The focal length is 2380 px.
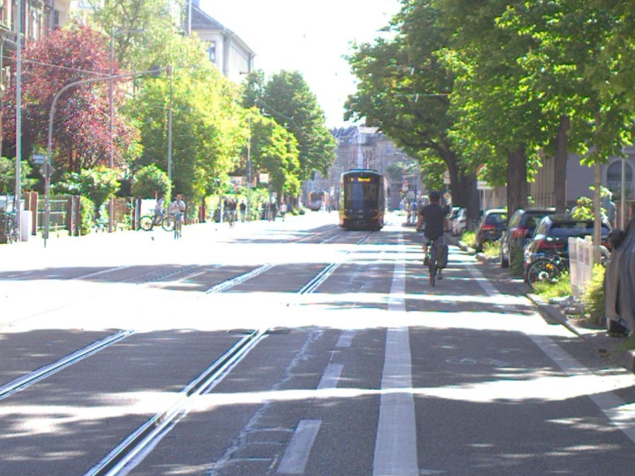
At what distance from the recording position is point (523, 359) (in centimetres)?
2239

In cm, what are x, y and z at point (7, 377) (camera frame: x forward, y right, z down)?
(1866, -244, 109)

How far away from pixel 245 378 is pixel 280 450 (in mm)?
5293

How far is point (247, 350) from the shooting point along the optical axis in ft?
73.0

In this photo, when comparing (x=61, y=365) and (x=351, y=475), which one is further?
(x=61, y=365)

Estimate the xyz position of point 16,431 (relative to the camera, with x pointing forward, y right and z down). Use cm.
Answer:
(1457, -185, 118)

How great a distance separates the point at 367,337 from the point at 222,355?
3322 mm

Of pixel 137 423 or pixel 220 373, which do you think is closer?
pixel 137 423

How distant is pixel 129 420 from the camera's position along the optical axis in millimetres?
15413

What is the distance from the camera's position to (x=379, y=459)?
13.4m

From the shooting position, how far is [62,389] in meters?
17.5

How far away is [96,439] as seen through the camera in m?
14.3

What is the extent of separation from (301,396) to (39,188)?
6104 centimetres

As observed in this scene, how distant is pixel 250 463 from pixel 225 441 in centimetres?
123

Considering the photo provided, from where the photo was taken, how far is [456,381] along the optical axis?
19.2 metres

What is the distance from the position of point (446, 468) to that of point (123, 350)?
28.5 feet

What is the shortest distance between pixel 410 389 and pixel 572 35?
84.2 ft

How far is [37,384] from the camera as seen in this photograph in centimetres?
1804

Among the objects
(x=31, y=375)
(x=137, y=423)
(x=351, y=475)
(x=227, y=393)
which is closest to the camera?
(x=351, y=475)

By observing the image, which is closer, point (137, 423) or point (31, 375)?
point (137, 423)

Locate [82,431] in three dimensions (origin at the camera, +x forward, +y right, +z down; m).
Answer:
(14.67, -1.46, 1.19)

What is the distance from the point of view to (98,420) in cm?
1527

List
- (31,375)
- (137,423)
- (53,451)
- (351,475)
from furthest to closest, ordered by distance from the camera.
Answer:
(31,375), (137,423), (53,451), (351,475)
